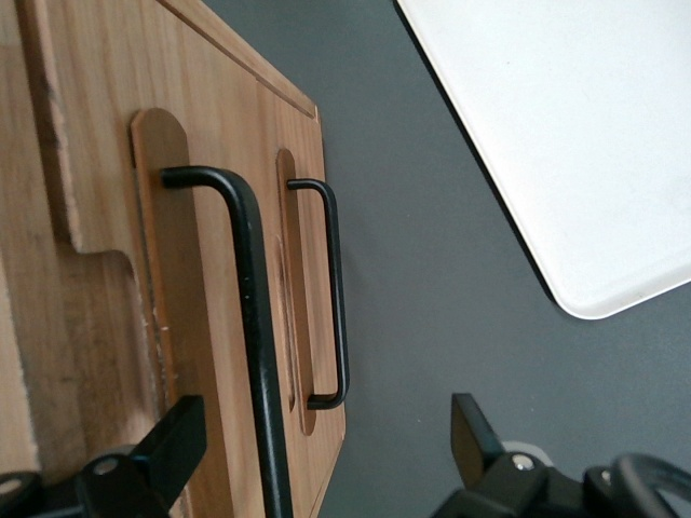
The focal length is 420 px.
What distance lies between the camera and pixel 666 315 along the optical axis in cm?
37.9

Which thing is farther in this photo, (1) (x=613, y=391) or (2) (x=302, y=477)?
(1) (x=613, y=391)

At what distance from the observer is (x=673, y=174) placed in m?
0.360

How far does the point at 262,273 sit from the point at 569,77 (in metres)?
0.349

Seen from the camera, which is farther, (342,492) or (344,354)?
(342,492)

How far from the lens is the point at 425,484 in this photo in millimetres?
448

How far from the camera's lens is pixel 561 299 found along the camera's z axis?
1.286 ft

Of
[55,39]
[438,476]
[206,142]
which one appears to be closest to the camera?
[55,39]

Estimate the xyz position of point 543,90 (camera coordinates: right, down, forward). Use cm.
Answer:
(17.2, -15.1, 36.8)

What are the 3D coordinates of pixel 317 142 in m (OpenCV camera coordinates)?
(-0.031, -0.110, 0.391)

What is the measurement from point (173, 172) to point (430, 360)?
1.125ft

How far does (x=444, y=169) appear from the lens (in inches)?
15.56

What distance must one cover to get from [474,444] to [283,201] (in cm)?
20.9

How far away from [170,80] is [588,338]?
0.406m

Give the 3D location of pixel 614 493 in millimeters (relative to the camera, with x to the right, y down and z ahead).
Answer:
(54, 48, 84)

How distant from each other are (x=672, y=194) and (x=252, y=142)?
14.26 inches

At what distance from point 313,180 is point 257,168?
56 millimetres

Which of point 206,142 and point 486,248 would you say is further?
point 486,248

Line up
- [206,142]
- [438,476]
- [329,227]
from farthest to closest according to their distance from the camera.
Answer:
[438,476] → [329,227] → [206,142]

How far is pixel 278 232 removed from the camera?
0.887ft

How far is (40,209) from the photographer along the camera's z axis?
0.104 meters

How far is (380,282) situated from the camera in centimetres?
42.4

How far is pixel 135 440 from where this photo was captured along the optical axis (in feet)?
0.429
